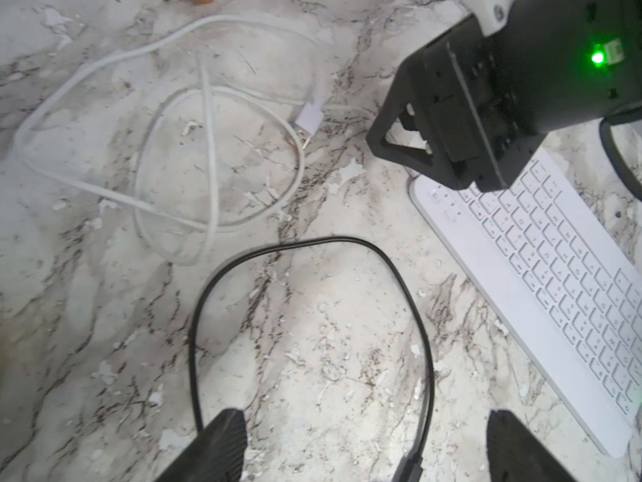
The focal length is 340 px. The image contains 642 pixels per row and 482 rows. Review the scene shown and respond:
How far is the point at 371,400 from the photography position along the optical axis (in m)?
0.205

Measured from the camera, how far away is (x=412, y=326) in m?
0.222

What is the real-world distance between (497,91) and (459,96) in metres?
0.020

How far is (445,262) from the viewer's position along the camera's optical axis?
0.241 m

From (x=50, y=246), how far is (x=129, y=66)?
4.27 inches

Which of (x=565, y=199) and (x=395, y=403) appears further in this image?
(x=565, y=199)

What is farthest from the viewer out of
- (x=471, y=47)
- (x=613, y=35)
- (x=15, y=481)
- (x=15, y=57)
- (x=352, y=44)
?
(x=352, y=44)

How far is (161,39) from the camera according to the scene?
230mm

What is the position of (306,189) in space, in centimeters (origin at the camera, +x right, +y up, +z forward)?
(-0.8, 3.2, 22.8)

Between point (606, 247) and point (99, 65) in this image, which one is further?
point (606, 247)

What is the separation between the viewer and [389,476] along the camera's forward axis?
197 mm

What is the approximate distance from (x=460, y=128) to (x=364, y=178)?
0.356 feet

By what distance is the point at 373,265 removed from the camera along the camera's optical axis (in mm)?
226

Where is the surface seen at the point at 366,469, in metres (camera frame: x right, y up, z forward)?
(0.027, -0.122, 0.195)

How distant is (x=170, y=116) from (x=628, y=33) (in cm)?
22.5

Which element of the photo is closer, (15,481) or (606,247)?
(15,481)

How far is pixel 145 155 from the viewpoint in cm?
20.8

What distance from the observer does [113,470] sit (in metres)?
0.171

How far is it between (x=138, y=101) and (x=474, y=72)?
7.55 inches

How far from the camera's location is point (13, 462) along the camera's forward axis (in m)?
0.165

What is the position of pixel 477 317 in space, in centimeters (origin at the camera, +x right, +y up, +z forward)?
(11.5, -5.2, 23.6)

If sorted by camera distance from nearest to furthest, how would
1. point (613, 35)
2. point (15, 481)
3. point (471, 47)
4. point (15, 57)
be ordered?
1. point (613, 35)
2. point (471, 47)
3. point (15, 481)
4. point (15, 57)

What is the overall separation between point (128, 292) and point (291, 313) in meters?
0.085
